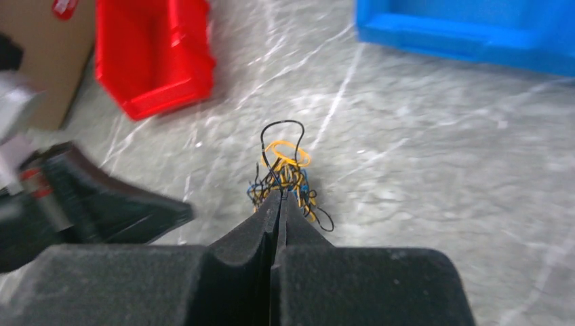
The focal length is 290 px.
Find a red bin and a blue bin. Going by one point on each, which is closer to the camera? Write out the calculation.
Red bin: at (154, 60), depth ≈ 42.5 cm
Blue bin: at (516, 33), depth ≈ 22.6 cm
Compare the depths: 22.6 < 42.5
Answer: blue bin
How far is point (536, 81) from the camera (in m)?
0.265
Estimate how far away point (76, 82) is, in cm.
45.8
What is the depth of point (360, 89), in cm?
31.8
